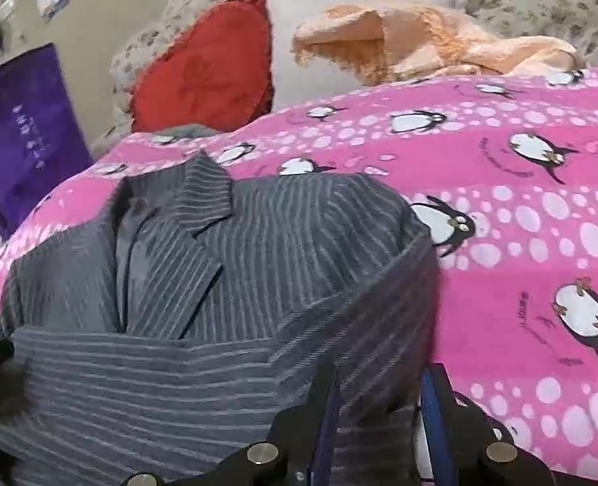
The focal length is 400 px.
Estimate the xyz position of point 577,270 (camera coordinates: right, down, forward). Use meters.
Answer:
(0.164, 0.014, 0.198)

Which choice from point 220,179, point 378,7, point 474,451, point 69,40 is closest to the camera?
point 474,451

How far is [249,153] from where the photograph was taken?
0.41 meters

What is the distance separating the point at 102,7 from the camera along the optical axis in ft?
3.64

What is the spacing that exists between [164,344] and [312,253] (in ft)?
0.36

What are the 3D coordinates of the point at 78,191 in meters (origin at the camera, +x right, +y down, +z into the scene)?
(-0.275, -0.066, 0.443)

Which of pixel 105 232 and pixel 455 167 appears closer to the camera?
pixel 455 167

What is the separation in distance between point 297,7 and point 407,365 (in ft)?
2.45

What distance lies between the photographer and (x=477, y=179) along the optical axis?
26.1cm

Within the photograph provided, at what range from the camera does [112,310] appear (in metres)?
0.30

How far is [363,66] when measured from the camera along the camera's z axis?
0.64 m

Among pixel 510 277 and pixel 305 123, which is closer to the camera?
pixel 510 277

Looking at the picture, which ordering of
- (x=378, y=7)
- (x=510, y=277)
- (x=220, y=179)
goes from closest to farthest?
(x=510, y=277) < (x=220, y=179) < (x=378, y=7)

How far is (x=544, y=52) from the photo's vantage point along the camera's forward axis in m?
0.45

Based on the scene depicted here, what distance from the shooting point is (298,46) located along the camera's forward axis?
67.9cm

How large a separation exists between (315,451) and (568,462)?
0.14 meters

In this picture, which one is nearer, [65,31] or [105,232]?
[105,232]

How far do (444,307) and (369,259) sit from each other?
50 mm

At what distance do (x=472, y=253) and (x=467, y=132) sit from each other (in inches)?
4.94

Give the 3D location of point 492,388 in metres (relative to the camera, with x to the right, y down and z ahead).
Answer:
(0.096, 0.074, 0.177)

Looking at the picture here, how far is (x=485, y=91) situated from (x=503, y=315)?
270mm

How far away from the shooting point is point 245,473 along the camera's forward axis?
71mm

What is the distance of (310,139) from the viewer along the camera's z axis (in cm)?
38.1
